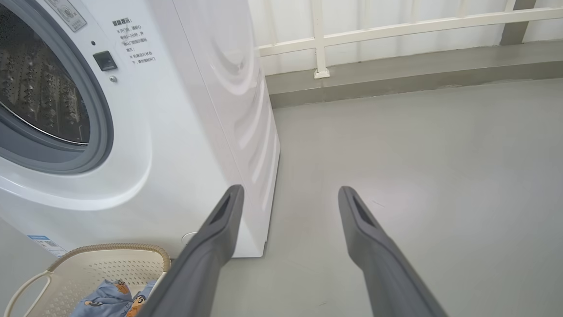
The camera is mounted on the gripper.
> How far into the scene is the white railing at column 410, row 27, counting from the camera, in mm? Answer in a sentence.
The depth of the white railing at column 410, row 27 is 945 mm.
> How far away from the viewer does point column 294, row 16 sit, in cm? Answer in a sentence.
Point column 294, row 16 is at a depth of 99.0 cm.
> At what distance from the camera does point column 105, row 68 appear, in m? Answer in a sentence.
From the lens, point column 105, row 68 is about 0.288 m away.
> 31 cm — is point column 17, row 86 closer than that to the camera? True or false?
False.
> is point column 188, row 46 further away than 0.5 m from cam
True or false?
False.
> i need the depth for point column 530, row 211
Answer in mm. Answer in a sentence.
Relative to the camera, point column 530, row 211 sits at a depth of 507 mm.
